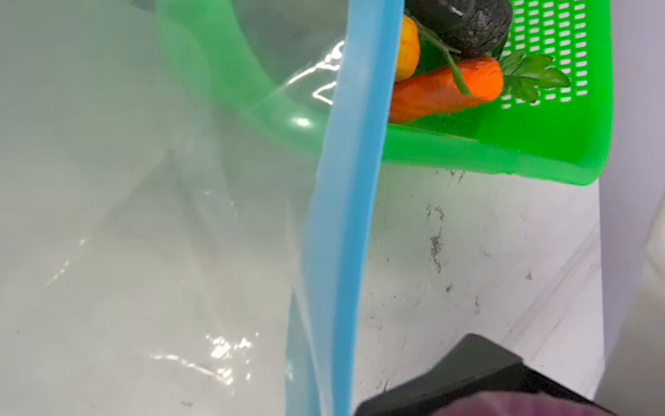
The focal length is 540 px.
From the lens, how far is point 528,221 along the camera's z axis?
52.6cm

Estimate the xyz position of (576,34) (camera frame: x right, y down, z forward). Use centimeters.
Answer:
(19.8, -13.3, 42.7)

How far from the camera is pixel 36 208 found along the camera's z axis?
225 mm

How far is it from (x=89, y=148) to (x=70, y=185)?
0.018m

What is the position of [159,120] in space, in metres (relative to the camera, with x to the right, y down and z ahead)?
(-0.083, -0.040, 0.262)

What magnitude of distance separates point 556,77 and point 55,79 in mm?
357

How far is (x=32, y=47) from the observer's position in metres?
0.224

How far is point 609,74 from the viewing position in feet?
1.385

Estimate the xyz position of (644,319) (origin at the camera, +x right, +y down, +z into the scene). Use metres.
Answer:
(0.099, 0.033, 0.171)

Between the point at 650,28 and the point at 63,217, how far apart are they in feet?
2.384

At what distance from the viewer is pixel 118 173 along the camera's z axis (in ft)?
0.814

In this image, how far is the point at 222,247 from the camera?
28.5 cm

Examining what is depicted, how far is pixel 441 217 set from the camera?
0.423m

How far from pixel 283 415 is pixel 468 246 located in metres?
0.212

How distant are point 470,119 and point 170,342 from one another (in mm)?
296

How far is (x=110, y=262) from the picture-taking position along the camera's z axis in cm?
24.6

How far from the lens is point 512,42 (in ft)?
1.497
